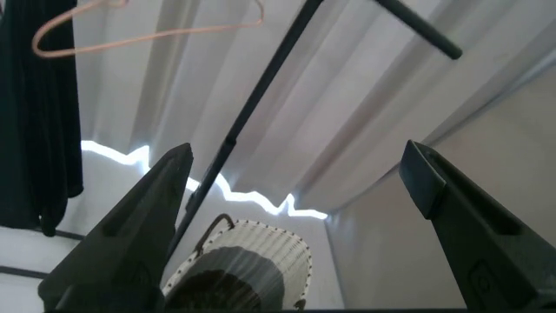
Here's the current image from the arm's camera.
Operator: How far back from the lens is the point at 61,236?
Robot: The distance from the camera to the point at 61,236 is 96 cm.
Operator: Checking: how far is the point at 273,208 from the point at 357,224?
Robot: The Euclidean distance from the point at 273,208 to the point at 357,224 measures 47 cm.
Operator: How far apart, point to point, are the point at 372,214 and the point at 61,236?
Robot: Taking depth into account, the point at 372,214 and the point at 61,236 are 136 cm apart.
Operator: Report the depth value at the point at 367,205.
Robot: Relative to the camera, the point at 367,205 sits at a depth of 152 cm.
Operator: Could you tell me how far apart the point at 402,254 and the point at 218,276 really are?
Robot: Straight-line distance, the point at 402,254 to the point at 218,276: 83 cm.
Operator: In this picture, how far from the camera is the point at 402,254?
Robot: Along the camera's viewing axis, the point at 402,254 is 127 cm out.
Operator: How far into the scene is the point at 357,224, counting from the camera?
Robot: The depth of the point at 357,224 is 153 cm.
